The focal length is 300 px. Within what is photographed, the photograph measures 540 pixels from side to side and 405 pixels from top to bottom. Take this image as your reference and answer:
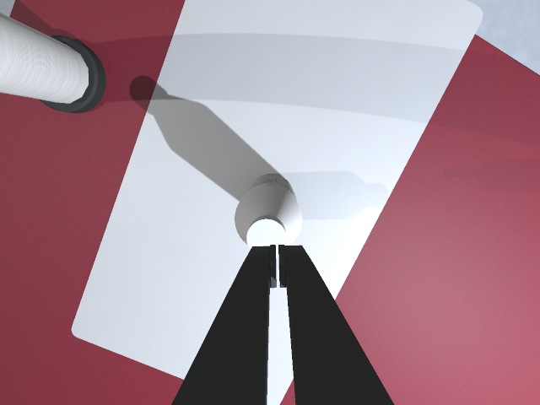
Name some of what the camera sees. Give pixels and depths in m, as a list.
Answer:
- bottle (271, 206): 0.249 m

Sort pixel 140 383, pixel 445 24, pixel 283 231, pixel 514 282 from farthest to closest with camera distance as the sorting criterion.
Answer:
pixel 140 383, pixel 514 282, pixel 445 24, pixel 283 231

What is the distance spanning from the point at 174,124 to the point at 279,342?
352 mm

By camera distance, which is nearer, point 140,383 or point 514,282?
point 514,282

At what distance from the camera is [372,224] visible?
0.414 metres

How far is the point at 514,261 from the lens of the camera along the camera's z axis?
1.380 ft

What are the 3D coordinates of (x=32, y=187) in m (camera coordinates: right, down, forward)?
(-0.333, -0.021, 0.415)

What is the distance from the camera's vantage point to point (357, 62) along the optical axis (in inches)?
14.80

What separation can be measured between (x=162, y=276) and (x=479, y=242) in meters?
0.457

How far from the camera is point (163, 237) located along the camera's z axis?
42.4 cm

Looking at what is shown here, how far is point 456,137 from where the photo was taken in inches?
15.40

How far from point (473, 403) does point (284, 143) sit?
1.644ft

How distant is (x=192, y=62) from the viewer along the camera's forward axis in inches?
14.95

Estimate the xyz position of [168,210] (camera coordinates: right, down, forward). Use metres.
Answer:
(-0.143, 0.011, 0.416)

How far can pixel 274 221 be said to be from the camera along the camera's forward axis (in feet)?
0.720

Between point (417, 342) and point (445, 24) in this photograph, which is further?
point (417, 342)

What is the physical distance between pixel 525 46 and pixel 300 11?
3.821ft

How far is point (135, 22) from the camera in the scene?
37.3cm
